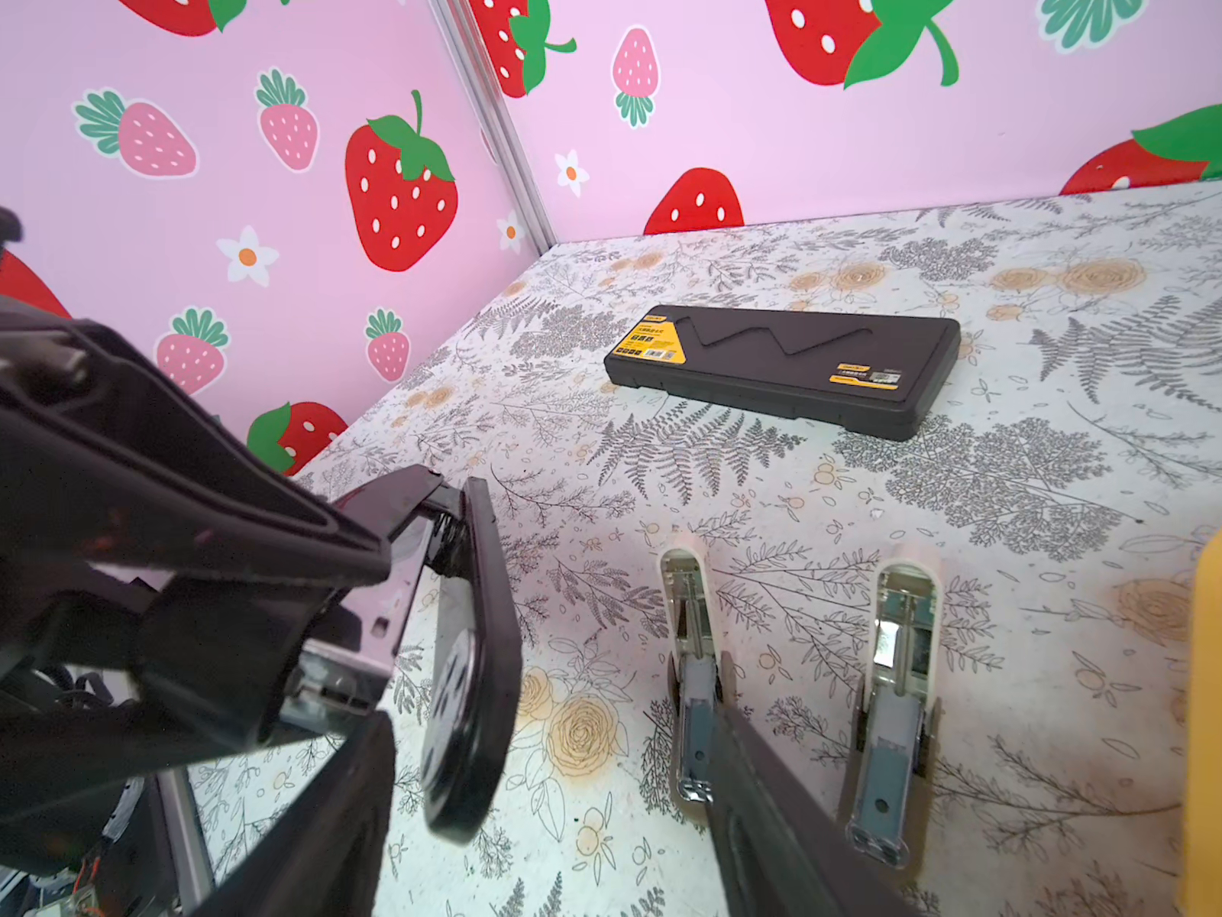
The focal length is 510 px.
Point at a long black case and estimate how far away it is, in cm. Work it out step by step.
Position in the image: (780, 364)
Opposite edges: (604, 363), (945, 380)
Apparent size = √((945 - 604)² + (380 - 363)²) = 341 px
Real size ≈ 24.7 cm
Depth = focal length × real size / apparent size = 510 × 24.7 / 341 = 36.9 cm
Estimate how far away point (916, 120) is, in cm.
47.2
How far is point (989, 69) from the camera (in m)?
0.422
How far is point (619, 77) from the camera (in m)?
0.634
